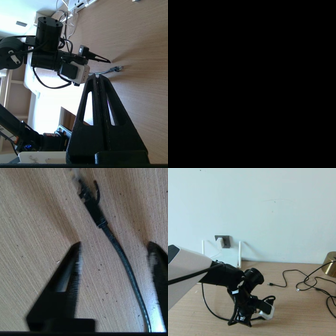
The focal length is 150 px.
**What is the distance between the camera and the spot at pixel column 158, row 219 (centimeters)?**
12.0

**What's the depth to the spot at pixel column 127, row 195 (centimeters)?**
11.5

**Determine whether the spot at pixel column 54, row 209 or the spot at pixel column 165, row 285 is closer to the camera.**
spot at pixel column 165, row 285

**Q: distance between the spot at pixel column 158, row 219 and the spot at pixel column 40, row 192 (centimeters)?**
9.9

